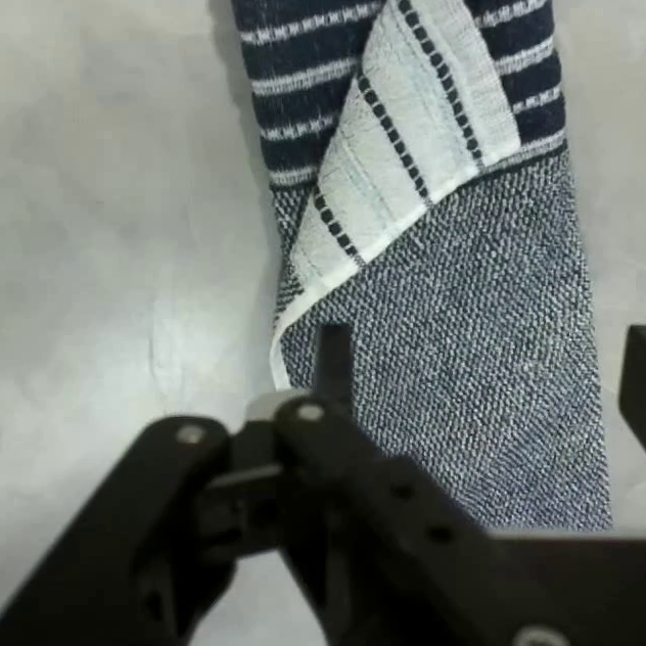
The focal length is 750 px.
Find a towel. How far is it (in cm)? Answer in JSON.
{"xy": [391, 3], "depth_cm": 28.4}
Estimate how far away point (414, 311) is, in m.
0.355
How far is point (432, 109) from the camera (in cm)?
29.9
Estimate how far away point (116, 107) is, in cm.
31.1
